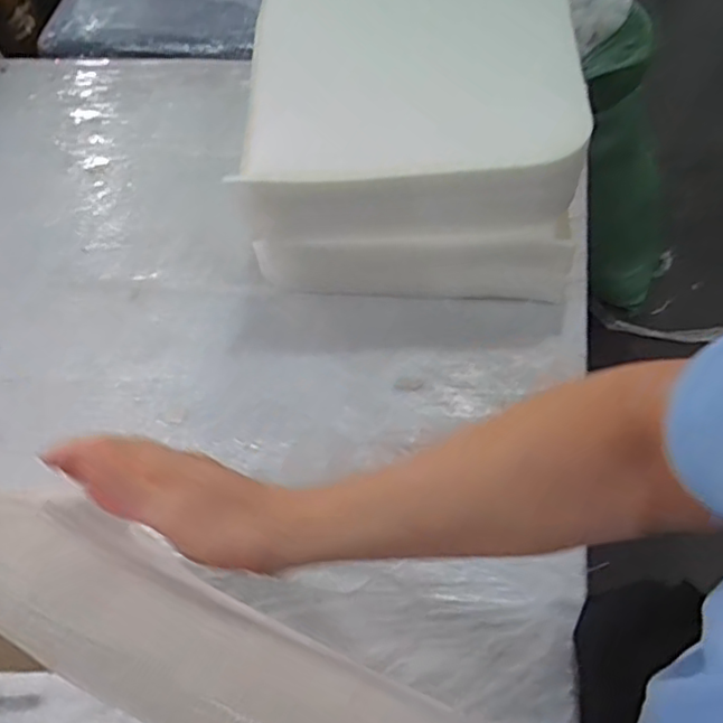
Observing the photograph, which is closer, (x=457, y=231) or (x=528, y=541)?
(x=528, y=541)

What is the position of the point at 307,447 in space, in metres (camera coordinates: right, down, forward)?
(-0.069, 0.109, 0.899)

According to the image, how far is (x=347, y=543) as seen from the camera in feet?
1.38

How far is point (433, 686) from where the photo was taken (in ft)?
2.42

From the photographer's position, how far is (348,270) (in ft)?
3.01

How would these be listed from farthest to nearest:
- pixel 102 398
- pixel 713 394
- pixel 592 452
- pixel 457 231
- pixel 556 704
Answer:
pixel 102 398 > pixel 457 231 > pixel 556 704 > pixel 592 452 > pixel 713 394

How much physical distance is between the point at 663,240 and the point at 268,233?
1.08m

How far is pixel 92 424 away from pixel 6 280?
1.112ft

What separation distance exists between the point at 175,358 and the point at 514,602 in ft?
1.72

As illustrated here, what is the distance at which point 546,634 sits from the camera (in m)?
0.75

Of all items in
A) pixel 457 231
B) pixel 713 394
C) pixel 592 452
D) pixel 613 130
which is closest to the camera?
pixel 713 394

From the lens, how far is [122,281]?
1.03 metres

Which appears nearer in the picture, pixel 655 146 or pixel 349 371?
pixel 349 371

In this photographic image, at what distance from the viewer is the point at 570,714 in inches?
28.32

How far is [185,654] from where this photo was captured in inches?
14.34

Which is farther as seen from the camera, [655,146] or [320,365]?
[655,146]

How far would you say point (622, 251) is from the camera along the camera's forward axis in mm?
1547

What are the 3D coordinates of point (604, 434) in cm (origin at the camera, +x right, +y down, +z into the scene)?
(13.9, 4.2, 40.5)

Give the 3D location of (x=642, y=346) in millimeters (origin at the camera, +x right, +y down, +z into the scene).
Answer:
(638, -35, 1608)

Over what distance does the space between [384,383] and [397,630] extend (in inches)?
11.86

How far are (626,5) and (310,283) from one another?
2.277ft

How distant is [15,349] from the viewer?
39.26 inches

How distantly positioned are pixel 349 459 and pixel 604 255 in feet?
2.97
